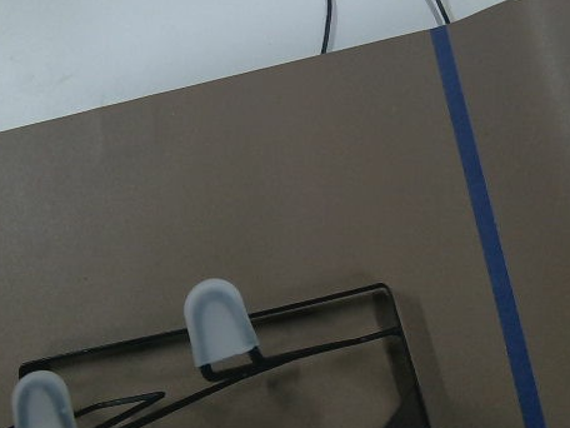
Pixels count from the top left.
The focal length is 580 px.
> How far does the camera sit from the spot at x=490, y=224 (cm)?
32.4 centimeters
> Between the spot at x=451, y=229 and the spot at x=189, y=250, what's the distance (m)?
0.159 meters
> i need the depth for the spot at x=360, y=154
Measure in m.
0.352 meters
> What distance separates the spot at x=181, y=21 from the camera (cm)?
52.5 centimeters
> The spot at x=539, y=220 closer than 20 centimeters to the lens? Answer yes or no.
No
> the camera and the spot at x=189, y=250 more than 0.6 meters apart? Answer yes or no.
No
